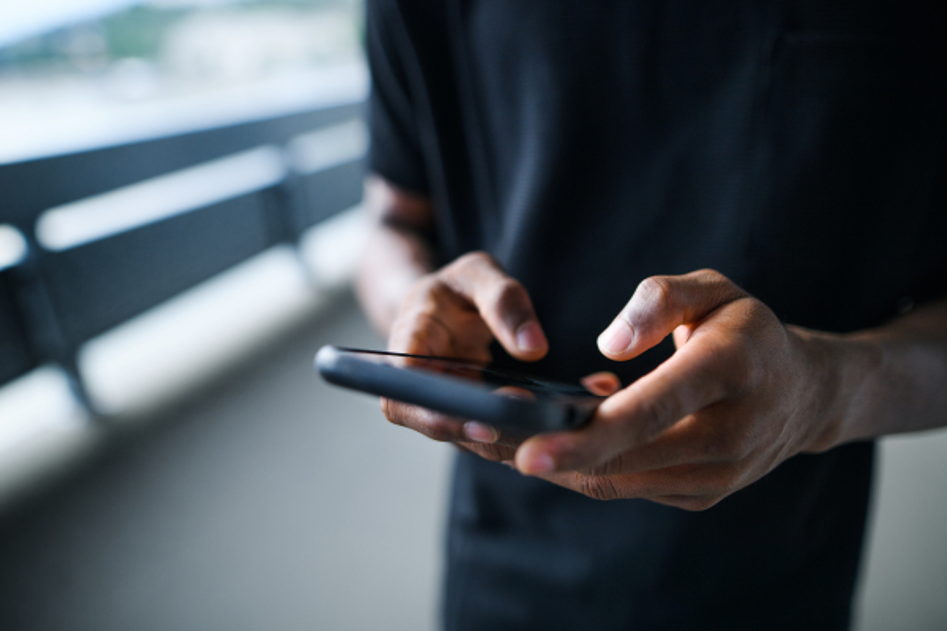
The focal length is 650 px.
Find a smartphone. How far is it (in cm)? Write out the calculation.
Pixel: (461, 390)
Edge pixels: (316, 362), (594, 412)
Span in pixels = sqrt((594 - 316)**2 + (412 - 362)**2) = 282 px
True span ~ 13.0 cm
Depth = focal length * true span / span in pixels = 650 * 13.0 / 282 = 30.0 cm
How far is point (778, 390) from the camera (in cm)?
33.4
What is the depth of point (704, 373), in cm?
30.3
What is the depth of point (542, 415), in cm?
27.5
